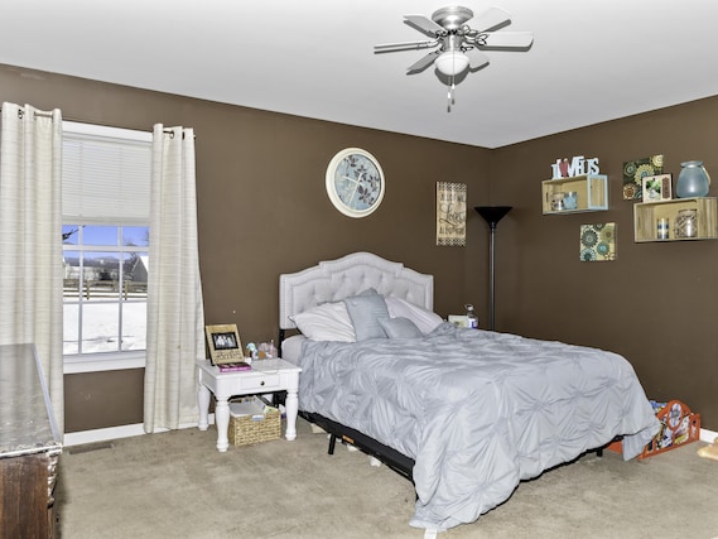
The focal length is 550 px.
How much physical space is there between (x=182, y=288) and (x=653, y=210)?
384 cm

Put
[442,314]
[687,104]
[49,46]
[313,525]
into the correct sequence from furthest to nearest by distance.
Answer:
1. [442,314]
2. [687,104]
3. [49,46]
4. [313,525]

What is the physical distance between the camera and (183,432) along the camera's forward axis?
4.15 m

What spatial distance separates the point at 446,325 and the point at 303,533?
8.18 feet

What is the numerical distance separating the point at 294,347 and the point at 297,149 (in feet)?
5.78

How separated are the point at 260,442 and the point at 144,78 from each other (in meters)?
2.77

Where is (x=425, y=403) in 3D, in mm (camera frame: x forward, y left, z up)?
(2835, -348, -695)

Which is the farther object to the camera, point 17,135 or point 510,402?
point 17,135

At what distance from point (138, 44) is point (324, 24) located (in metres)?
1.20

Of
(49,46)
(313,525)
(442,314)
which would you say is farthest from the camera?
(442,314)

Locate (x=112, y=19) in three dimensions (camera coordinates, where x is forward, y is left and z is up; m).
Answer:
(3.00, 1.35, 1.38)

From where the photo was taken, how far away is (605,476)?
11.3ft

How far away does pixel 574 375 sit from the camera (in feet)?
10.5

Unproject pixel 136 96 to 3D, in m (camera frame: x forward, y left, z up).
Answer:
(4.15, 1.69, 1.32)

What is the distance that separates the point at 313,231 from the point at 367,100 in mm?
1265

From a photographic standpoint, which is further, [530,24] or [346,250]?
[346,250]

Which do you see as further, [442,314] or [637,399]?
[442,314]

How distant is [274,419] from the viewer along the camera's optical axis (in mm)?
4049

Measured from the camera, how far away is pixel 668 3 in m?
2.76

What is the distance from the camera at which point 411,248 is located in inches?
220

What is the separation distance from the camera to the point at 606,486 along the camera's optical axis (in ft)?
10.8

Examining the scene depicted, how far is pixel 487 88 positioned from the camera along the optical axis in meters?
4.09

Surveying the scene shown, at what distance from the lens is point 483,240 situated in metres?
6.10
